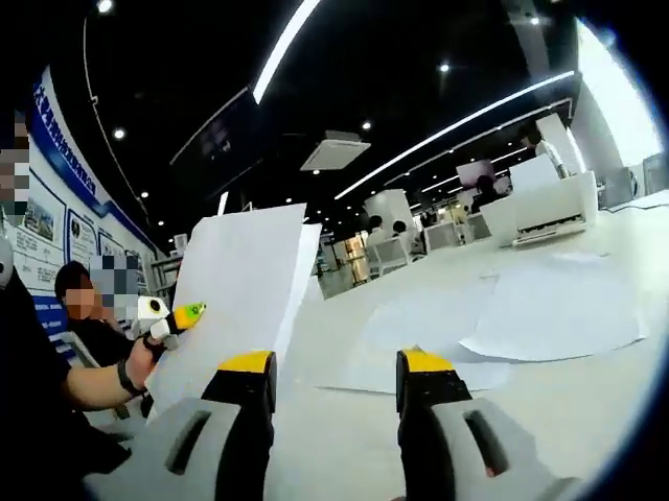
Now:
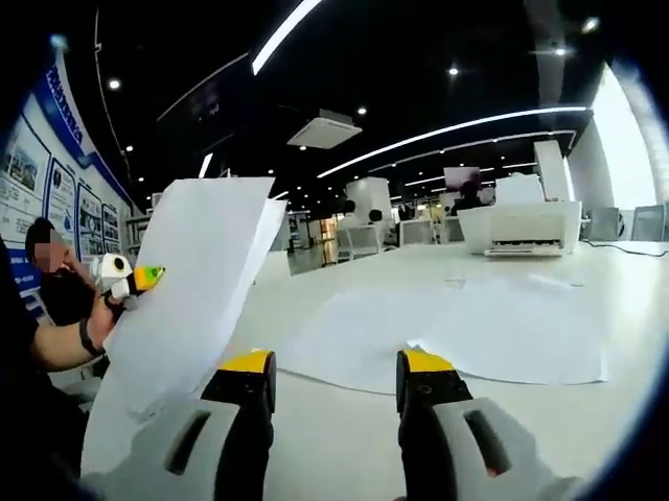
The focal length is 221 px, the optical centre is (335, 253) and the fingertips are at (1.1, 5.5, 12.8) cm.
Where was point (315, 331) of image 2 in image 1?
[365, 347]
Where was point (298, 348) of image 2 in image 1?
[351, 366]
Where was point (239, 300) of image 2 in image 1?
[289, 325]
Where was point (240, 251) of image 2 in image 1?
[284, 277]
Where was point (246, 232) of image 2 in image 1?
[286, 258]
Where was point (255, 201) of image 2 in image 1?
[291, 228]
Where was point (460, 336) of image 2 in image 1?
[505, 326]
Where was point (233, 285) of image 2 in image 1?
[281, 311]
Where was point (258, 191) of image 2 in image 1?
[293, 218]
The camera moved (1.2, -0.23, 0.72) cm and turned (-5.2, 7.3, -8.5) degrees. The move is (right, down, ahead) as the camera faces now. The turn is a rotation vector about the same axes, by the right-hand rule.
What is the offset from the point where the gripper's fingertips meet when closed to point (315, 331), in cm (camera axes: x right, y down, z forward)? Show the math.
Match in image 1: (365, 347)
Lens distortion: small
Corrected for the turn = (365, 347) rotated by (5.2, -7.3, 8.5) degrees = (324, 325)
Disparity in x = 324 - 315 = 9 px, too small to triangulate
Depth by eye ~ 26.1 cm
Right of the camera ~ -2.5 cm
Down from the camera ~ 9.6 cm
Offset = (right, down, depth) - fingertips = (-2.5, 9.6, 26.1) - (1.1, 5.5, 12.8) = (-3.6, 4.1, 13.3) cm
Would closing now pinch that exact spot? no
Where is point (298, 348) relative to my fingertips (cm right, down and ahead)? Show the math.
Match in image 1: (351, 366)
Lens distortion: too large to triangulate
Depth by eye ~ 22.0 cm
Right of the camera ~ -3.9 cm
Down from the camera ~ 10.2 cm
Offset = (right, down, depth) - fingertips = (-3.9, 10.2, 22.0) - (1.1, 5.5, 12.8) = (-5.0, 4.7, 9.2) cm
Would closing now pinch that exact spot? no
